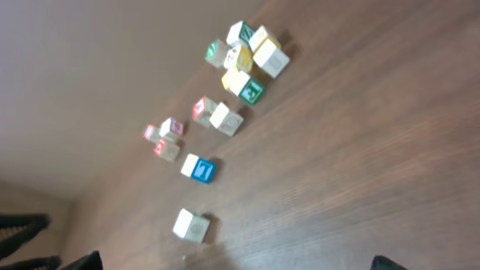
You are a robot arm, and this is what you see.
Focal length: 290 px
How far back from the lens is the pale wooden cube seen at (226, 120)? No need to be exact.

39 centimeters

is the pale wooden cube seen at (226, 120) thinner than 2.8 centimeters across
Yes or no?

no

Q: distance between the pale wooden cube seen at (226, 120) and the blue-sided cube seen at (198, 168)? No need to be exact.

7 centimeters

